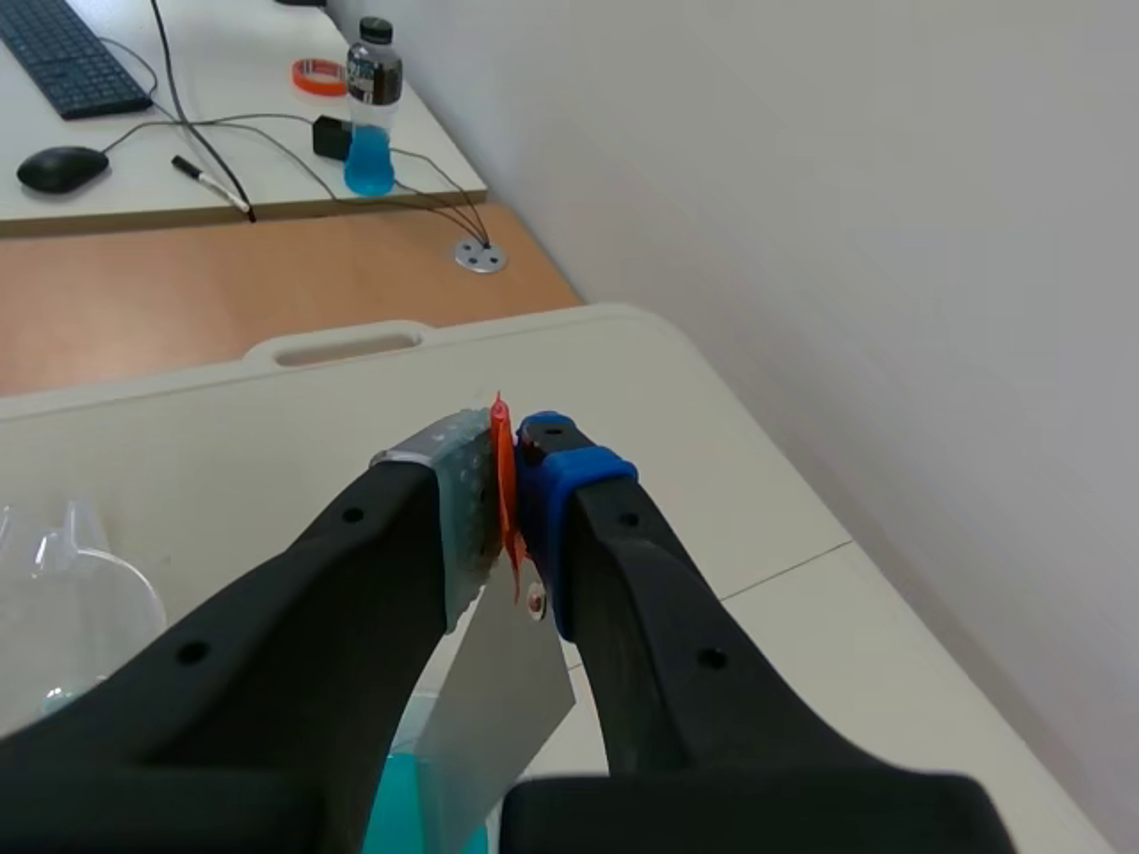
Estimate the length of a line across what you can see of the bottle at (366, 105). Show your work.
Actual size ~ 6.0 cm
Opposite edges: (349, 105), (396, 106)
Size in the image = sqrt((396 - 349)**2 + (106 - 105)**2) = 47 px
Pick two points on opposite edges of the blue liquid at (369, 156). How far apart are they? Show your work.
Actual size ~ 8.8 cm
Opposite edges: (369, 127), (369, 194)
Size in the image = 194 - 127 = 67 px
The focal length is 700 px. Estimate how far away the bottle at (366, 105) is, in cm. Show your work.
Depth = focal length * actual size / size in the image = 700 * 6.0 / 47 = 89.4 cm
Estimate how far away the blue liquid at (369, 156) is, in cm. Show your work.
Depth = focal length * actual size / size in the image = 700 * 8.8 / 67 = 91.9 cm
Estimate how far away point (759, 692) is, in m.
0.06
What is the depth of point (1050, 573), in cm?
52.0
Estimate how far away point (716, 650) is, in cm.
6.7
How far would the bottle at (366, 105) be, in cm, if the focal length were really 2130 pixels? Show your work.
Depth = focal length * actual size / size in the image = 2130 * 6.0 / 47 = 271.9 cm
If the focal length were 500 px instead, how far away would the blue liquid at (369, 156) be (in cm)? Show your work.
Depth = focal length * actual size / size in the image = 500 * 8.8 / 67 = 65.7 cm
